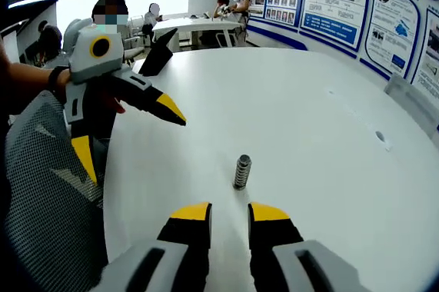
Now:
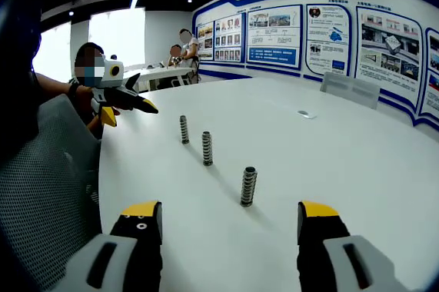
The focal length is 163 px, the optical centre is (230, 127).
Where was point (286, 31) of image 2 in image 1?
[349, 6]
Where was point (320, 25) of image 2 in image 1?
[386, 12]
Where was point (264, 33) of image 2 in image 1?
[324, 2]
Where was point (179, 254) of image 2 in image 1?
out of view
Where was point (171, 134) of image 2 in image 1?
[216, 159]
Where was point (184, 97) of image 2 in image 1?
[234, 69]
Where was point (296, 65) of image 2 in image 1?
[354, 46]
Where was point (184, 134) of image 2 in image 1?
[240, 180]
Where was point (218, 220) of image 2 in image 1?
out of view
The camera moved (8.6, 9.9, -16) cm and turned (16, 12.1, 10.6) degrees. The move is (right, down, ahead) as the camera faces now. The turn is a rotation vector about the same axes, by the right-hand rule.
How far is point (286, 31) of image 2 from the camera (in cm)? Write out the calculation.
In image 1: (349, 6)
Lens distortion: too large to triangulate
Depth by eye ≈ 206.0 cm
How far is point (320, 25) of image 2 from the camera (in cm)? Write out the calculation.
In image 1: (386, 12)
Lens distortion: too large to triangulate
Depth by eye ≈ 162.2 cm
